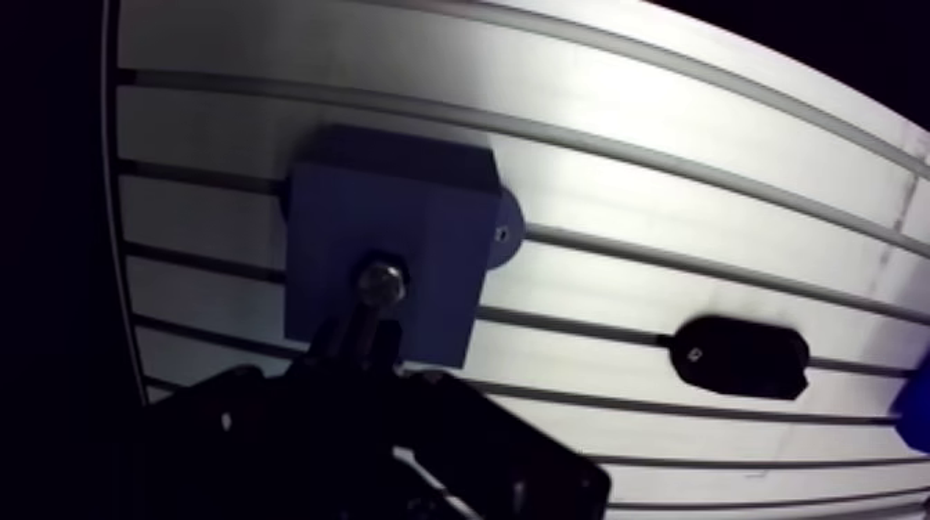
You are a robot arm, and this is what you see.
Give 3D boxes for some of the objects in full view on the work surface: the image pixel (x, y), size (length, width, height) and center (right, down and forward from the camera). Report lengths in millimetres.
black plastic part: [718, 354]; [100, 35, 39]; [168, 56, 275] mm

